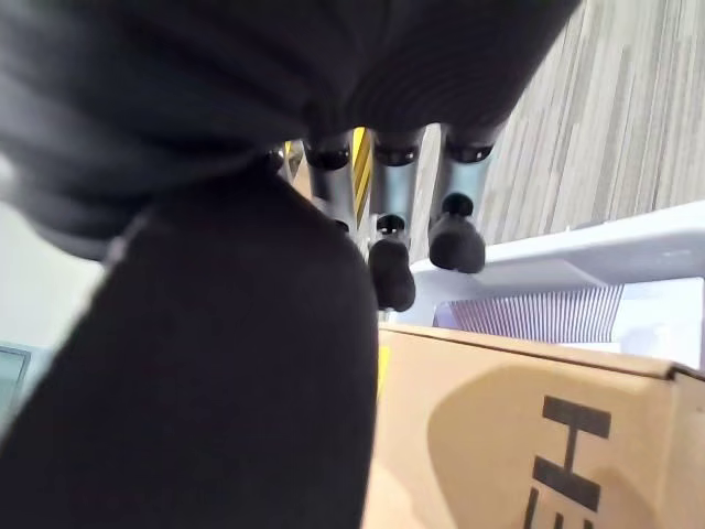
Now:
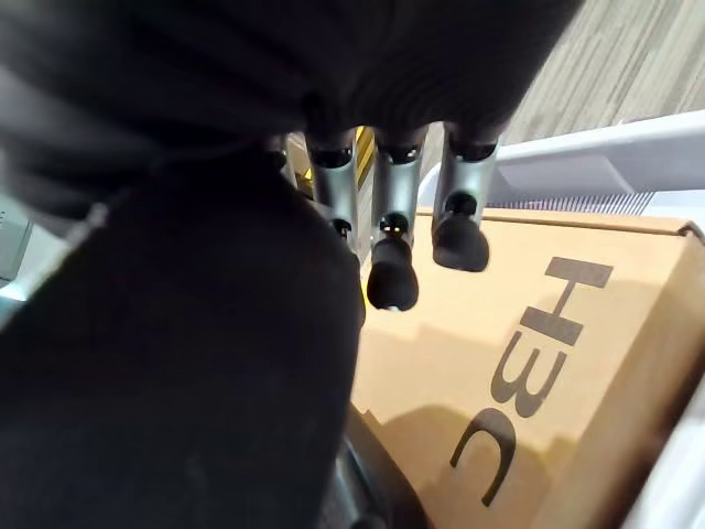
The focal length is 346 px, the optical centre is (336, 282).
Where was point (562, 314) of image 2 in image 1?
[574, 469]
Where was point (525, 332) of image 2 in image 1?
[542, 489]
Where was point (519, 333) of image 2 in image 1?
[535, 491]
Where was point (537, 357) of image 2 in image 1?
[562, 525]
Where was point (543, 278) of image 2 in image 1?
[542, 420]
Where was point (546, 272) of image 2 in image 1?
[543, 414]
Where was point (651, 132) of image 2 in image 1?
[600, 242]
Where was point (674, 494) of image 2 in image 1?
out of view
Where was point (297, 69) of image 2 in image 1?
on the gripper
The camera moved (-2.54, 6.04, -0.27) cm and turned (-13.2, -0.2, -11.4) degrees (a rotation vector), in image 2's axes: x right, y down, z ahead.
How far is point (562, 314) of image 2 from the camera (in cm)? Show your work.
Match in image 1: (574, 469)
Lens distortion: small
Without the rotation = (574, 469) rotated by (13.2, 0.2, 11.4) degrees = (521, 414)
Disparity in y = 414 − 314 = 100 px
Pixels from centre = 414 − 282 = 132 px
Depth = (focal length × move down − pixels from centre × move ahead) ÷ disparity = (346 × 6.04 − 132 × (-0.27)) ÷ 100 = (2089.84 − (-35.64)) ÷ 100 = 2125.48 ÷ 100 = 21.3 cm
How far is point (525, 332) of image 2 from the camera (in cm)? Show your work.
Match in image 1: (542, 489)
Lens distortion: small
Without the rotation = (542, 489) rotated by (13.2, 0.2, 11.4) degrees = (488, 424)
Disparity in y = 424 − 332 = 92 px
Pixels from centre = 424 − 282 = 142 px
Depth = (focal length × move down − pixels from centre × move ahead) ÷ disparity = (346 × 6.04 − 142 × (-0.27)) ÷ 92 = (2089.84 − (-38.34)) ÷ 92 = 2128.18 ÷ 92 = 23.1 cm
